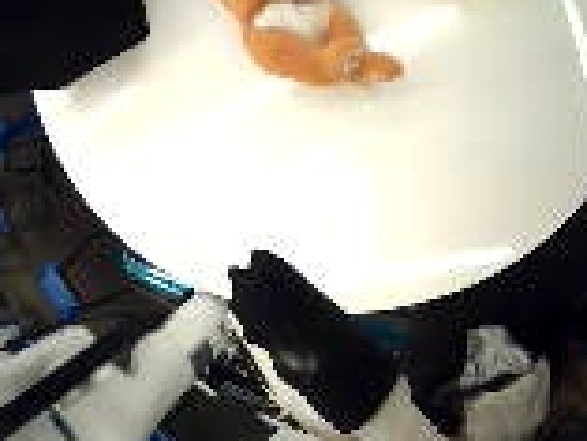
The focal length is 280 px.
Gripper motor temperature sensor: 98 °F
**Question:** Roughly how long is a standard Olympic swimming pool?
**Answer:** 50 metres

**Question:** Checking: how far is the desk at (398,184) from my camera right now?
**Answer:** The depth is 28.0 centimetres.

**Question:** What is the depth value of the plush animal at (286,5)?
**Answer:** Roughly 19.5 centimetres.

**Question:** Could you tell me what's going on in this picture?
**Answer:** A wrist or gripper camera looks down at a bright white surface with a curved edge, where an orange-tan object with a white patch lies near the top, and dark and white clutter sits below.

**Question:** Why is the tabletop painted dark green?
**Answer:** The tabletop is actually white, not dark green.

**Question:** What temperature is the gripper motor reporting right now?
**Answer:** 98 °F

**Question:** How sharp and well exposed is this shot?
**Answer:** Blurry, low resolution and overexposed in places

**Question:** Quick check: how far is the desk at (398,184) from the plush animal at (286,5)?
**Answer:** Somewhere around 19.2 centimetres.

